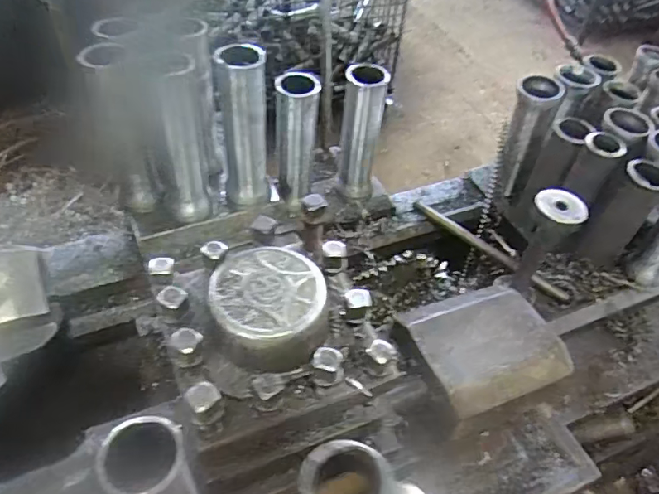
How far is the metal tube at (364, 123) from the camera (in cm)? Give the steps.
Opposite edges: (367, 62), (357, 199)
Physical size ≈ 18.6 cm
Size in the image = √((367 − 357)² + (199 − 62)²) = 137 px
Focal length ≈ 520 px
Depth = focal length × physical size ÷ size in the image = 520 × 18.6 ÷ 137 = 70.6 cm
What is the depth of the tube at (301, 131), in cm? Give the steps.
Opposite edges: (297, 71), (297, 205)
Physical size ≈ 17.1 cm
Size in the image = 205 − 71 = 134 px
Depth = focal length × physical size ÷ size in the image = 520 × 17.1 ÷ 134 = 66.4 cm
